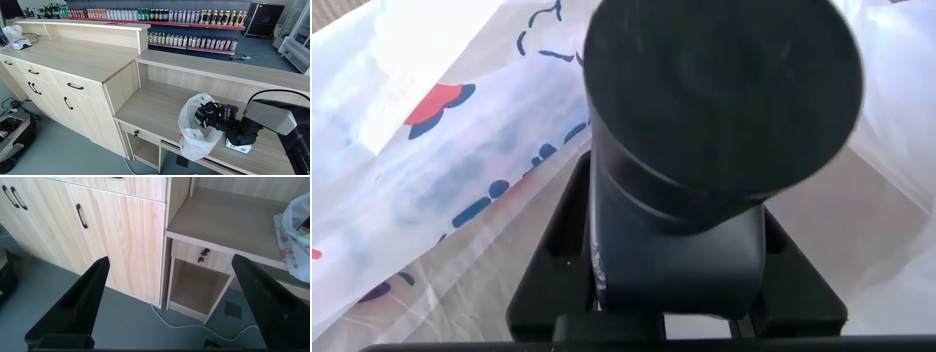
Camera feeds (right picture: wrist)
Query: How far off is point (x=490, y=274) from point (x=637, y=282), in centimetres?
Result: I'd say 10.8 centimetres.
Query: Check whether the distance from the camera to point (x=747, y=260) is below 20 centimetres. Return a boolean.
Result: true
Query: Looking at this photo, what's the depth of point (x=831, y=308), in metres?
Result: It's roughly 0.072 metres from the lens.
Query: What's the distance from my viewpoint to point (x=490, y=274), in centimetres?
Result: The camera is 15.1 centimetres from point (x=490, y=274).
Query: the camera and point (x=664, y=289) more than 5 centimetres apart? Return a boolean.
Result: true
